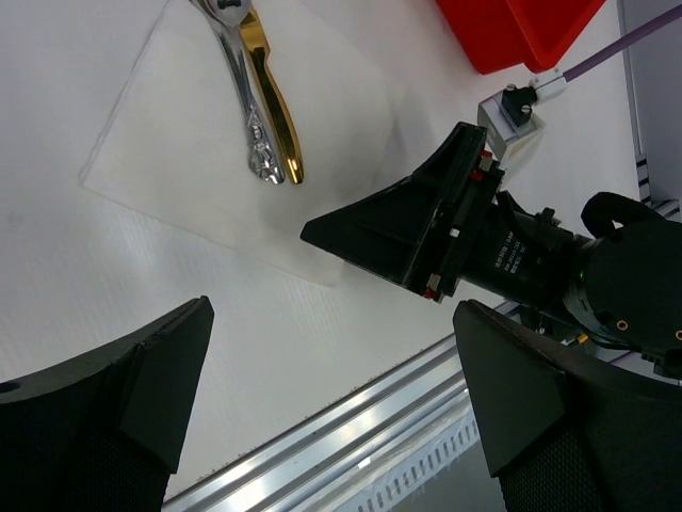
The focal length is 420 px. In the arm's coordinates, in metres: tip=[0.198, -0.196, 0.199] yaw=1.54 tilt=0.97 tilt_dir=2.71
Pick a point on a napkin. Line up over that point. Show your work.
Napkin: at (181, 149)
Spot straight below the gripper: (211, 280)
Gap right in the picture ≈ -0.022 m
Gap up in the picture ≈ 0.092 m
Picture right, in the arm's axes = (cos(yaw), sin(yaw)) = (cos(1.54), sin(1.54)) = (0.031, 1.000)
Picture up, in the arm's axes = (-sin(yaw), cos(yaw)) = (-1.000, 0.031)
Move = gap right × picture right + gap up × picture up = -0.022 × (0.031, 1.000) + 0.092 × (-1.000, 0.031) = (-0.093, -0.019) m
New position = tip + move = (0.198, -0.196) + (-0.093, -0.019) = (0.105, -0.215) m
Distance to move = √((-0.093)² + (-0.019)²) = 0.095 m
Lined up before the move (within 0.02 m)? 0.095 ≥ 0.02, so no
